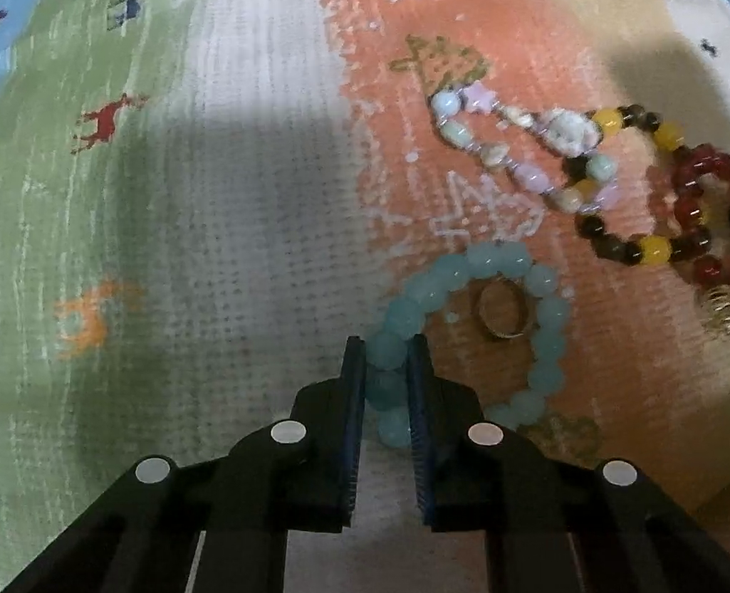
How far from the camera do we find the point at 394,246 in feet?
0.462

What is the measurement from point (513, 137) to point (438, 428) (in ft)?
0.388

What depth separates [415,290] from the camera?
0.136 m

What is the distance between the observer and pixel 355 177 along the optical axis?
14.6 cm

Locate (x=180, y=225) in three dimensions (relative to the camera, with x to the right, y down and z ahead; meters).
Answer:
(-0.063, -0.023, 0.140)

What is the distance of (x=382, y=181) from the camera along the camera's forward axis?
14.6 cm

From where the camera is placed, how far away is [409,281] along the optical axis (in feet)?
0.452

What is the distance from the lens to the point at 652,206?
150mm

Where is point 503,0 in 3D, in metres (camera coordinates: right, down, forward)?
(0.069, -0.147, 0.174)

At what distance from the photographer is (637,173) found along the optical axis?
15.3cm

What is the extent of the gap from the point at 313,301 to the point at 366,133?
6.4 cm

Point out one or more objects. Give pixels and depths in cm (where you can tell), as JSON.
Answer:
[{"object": "small gold charm", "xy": [723, 306], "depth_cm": 13.8}, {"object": "pastel charm bracelet", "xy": [528, 153]}, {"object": "striped cloth", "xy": [236, 174], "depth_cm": 14.5}, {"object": "gold ring", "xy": [504, 311]}, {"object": "light blue bead bracelet", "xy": [474, 338]}]

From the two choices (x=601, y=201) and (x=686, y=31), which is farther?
(x=686, y=31)

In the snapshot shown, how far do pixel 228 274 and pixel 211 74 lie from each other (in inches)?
3.45

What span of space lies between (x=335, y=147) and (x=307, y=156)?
0.036 ft

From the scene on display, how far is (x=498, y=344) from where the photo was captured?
0.134 m

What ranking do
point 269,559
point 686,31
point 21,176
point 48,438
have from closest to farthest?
point 269,559, point 48,438, point 21,176, point 686,31
